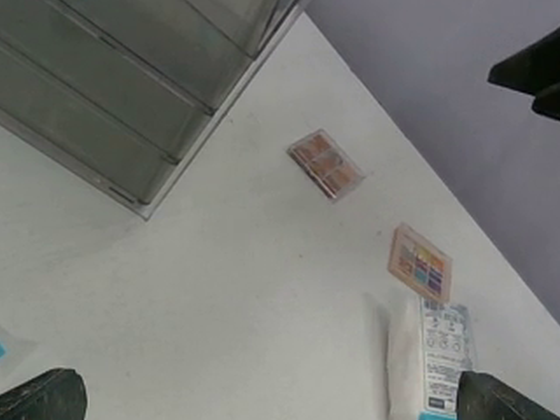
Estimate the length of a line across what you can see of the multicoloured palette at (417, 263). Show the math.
Real span ≈ 7.6 cm
Edge pixels: (392, 244), (448, 286)
Span in the image = √((448 − 392)² + (286 − 244)²) = 70 px
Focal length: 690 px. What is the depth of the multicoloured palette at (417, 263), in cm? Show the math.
Depth = focal length × real span / span in the image = 690 × 7.6 / 70 = 74.9 cm
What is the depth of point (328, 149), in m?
0.725
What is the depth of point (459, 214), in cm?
82.5
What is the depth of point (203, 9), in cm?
40.6
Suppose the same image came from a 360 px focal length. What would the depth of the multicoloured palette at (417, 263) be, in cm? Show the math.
Depth = focal length × real span / span in the image = 360 × 7.6 / 70 = 39.1 cm
